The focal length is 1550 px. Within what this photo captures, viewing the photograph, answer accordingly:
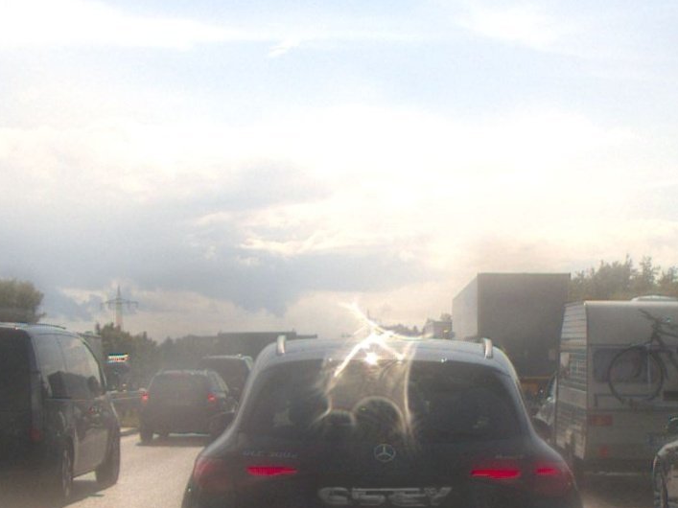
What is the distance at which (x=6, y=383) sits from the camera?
1657cm

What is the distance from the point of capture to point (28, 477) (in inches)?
645

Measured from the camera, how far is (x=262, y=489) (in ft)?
20.8

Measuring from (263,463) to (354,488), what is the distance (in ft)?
1.30

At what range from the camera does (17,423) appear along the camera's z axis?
16100mm

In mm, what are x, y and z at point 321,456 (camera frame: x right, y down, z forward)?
(-71, 781, 6251)

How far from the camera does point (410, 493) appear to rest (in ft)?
21.0

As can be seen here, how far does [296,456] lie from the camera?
20.8 ft

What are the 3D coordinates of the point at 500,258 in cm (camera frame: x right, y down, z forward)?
(442, 12, 4222)

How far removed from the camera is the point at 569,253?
1646 inches

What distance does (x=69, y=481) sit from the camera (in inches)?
682

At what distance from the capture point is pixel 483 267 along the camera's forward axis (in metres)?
41.9

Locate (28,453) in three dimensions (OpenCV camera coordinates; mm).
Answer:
(-3261, 2003, 16385)
